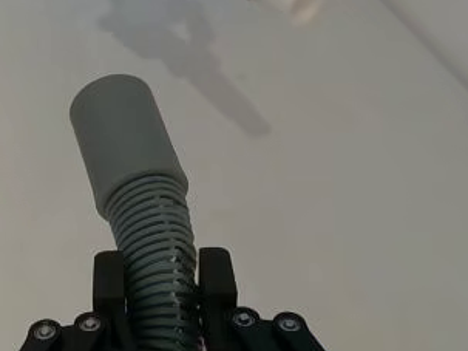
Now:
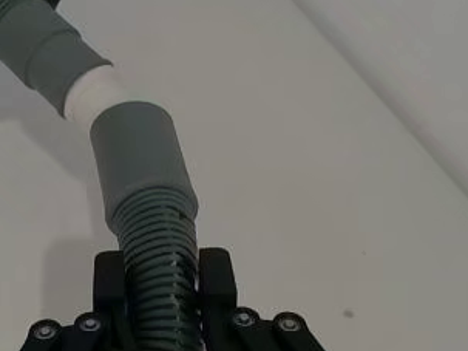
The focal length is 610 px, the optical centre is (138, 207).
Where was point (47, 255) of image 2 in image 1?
hidden
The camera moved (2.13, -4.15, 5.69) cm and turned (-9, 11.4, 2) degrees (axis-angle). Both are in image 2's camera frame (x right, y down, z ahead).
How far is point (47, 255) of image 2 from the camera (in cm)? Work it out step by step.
In image 1: hidden, so can't triangulate
Estimated depth ≈ 29.6 cm
